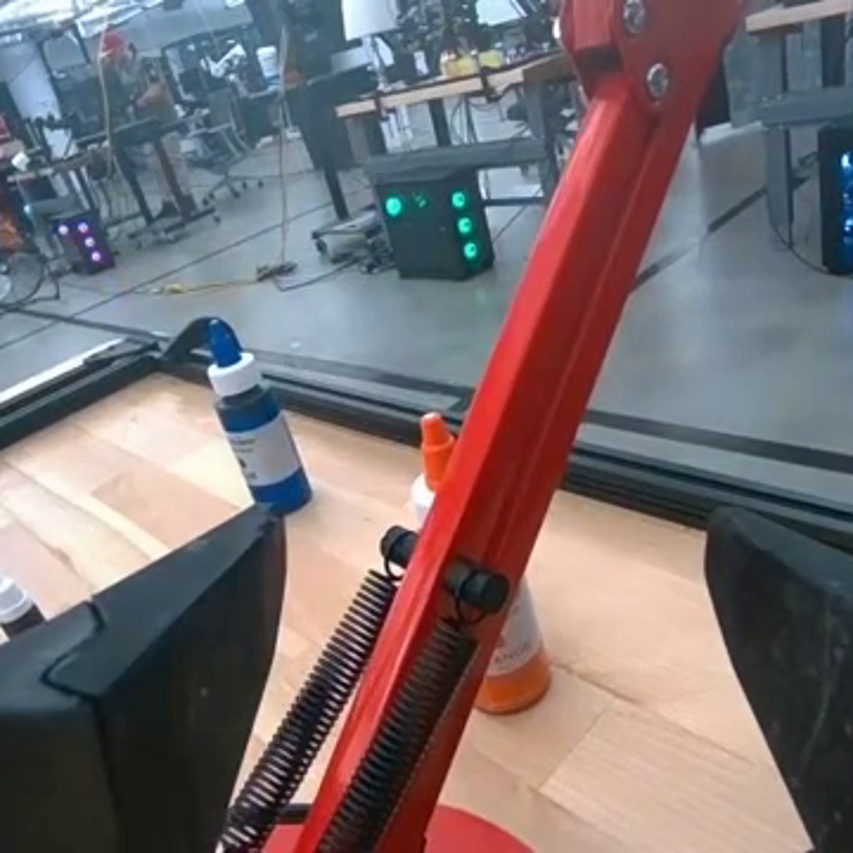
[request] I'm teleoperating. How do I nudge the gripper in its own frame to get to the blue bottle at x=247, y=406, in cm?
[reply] The hand-frame displacement from the fingertips to the blue bottle at x=247, y=406 is 11.4 centimeters left, 8.5 centimeters down and 30.9 centimeters forward.
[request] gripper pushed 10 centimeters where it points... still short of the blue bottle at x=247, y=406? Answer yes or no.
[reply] yes
